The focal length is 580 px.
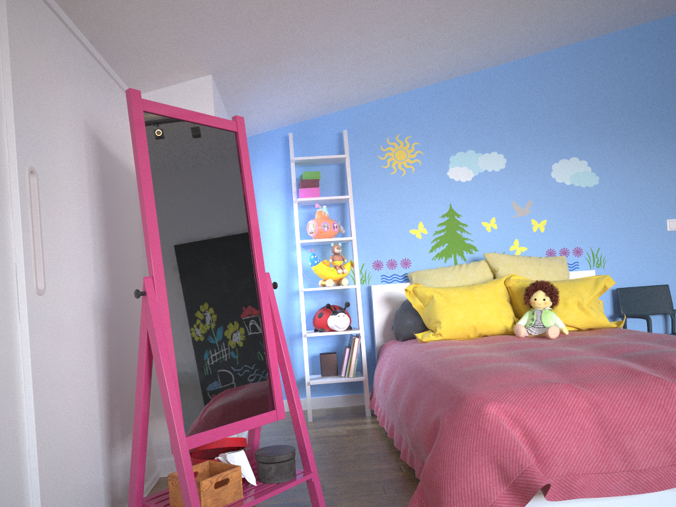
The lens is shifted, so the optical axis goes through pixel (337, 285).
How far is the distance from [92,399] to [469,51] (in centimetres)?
290

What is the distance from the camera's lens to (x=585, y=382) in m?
2.01

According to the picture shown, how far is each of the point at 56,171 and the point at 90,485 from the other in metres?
0.98

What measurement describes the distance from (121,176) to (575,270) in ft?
10.1

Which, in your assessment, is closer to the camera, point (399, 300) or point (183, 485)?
point (183, 485)

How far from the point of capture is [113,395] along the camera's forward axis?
7.03 feet

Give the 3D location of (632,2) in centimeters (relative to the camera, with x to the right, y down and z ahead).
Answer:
(179, -173, 357)

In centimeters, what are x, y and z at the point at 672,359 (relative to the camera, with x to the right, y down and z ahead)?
(124, 27, 216)

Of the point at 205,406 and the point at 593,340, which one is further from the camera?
the point at 593,340

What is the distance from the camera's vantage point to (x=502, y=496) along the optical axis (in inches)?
68.6

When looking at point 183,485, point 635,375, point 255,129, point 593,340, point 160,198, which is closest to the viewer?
point 183,485

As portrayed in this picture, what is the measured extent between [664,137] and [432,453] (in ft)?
11.1

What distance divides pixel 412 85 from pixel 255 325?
2460 millimetres

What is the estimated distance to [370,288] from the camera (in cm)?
398

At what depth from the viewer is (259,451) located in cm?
205

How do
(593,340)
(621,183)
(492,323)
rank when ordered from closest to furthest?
(593,340) → (492,323) → (621,183)

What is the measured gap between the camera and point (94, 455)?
1.91m

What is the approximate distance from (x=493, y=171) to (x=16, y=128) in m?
3.19

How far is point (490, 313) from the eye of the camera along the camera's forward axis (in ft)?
10.9

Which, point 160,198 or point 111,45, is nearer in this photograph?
point 160,198

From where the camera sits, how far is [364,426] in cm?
338

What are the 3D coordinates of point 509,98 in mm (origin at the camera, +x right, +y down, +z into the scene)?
(1193, -1297, 4056)

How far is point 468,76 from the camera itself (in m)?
4.04
